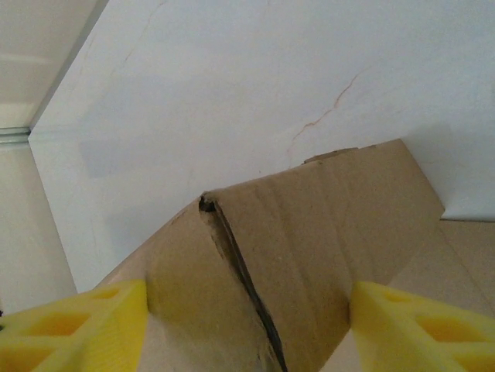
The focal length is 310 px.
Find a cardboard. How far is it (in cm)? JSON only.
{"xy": [250, 273], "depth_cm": 7.5}
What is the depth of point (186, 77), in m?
0.292
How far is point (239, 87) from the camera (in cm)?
25.3
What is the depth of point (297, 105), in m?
0.221
